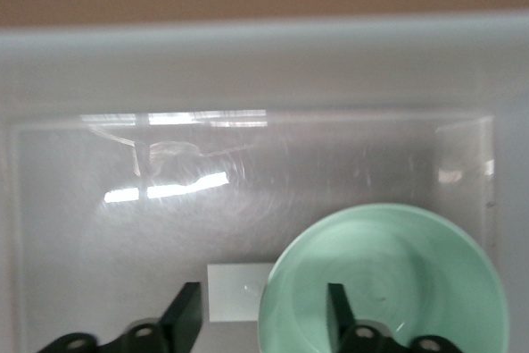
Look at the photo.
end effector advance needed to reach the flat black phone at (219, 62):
Not found.
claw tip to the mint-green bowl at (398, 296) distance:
9.2 cm.
